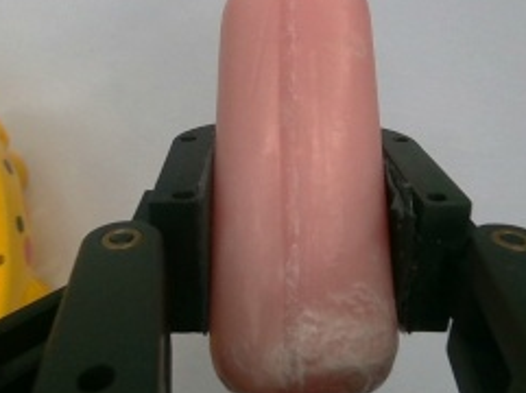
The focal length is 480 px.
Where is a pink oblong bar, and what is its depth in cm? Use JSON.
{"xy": [302, 298], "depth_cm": 7.9}
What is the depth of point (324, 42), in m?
0.091
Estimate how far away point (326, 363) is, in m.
0.077
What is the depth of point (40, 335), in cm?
7.2
